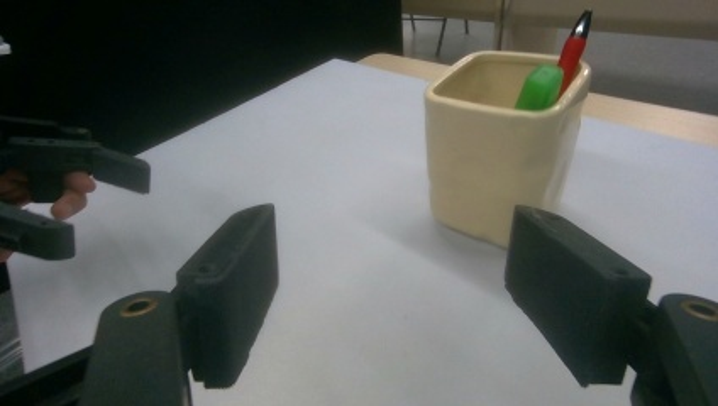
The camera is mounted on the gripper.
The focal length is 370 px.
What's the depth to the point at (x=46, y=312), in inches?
11 in.
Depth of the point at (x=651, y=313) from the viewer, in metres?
0.07 m.
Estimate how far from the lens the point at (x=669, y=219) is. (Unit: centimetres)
26 cm.
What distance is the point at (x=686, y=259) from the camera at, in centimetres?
24 cm.
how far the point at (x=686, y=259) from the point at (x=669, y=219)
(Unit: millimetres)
38 mm.
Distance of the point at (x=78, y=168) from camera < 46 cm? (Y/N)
Y.
